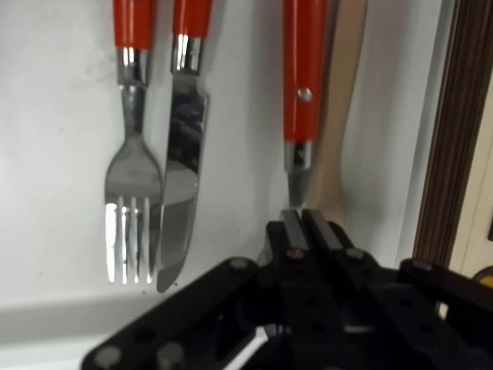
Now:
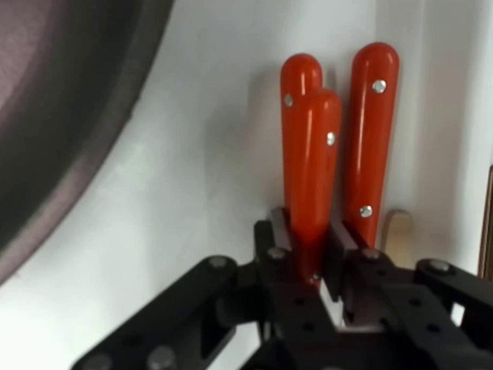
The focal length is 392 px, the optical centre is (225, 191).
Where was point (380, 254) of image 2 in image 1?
on the gripper
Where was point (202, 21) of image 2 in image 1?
out of view
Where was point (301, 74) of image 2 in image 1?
out of view
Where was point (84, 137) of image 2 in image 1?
out of view
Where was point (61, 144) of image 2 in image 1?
out of view
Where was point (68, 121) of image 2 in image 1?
out of view
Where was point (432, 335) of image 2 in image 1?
on the gripper
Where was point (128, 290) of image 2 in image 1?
[53, 60]
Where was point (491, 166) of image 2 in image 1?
out of view
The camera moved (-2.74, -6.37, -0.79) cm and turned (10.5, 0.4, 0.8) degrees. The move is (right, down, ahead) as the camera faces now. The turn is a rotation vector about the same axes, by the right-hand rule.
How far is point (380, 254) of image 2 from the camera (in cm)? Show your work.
Same point in image 1: it moves with the camera, so can't triangulate
Depth ≈ 13.0 cm
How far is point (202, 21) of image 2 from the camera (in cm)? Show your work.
Same point in image 1: out of view, so can't triangulate
Depth ≈ 14.5 cm
